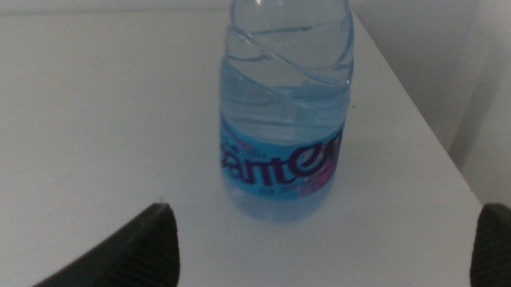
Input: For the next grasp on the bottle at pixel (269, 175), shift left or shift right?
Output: Left
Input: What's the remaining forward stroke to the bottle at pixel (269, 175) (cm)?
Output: ~10.4 cm
